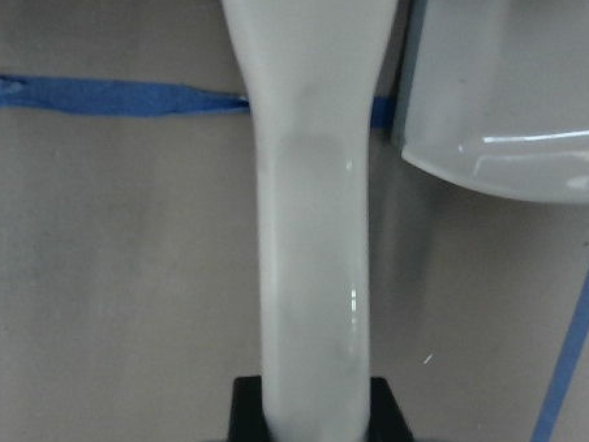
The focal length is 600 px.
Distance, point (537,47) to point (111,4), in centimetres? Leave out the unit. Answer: 12.9
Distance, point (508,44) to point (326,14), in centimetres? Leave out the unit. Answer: 8.6
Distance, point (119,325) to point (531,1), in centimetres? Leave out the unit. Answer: 16.2
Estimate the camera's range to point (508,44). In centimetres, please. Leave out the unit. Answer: 18.8
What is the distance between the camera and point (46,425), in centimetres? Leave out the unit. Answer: 19.9
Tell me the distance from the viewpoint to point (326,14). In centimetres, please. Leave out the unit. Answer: 12.6
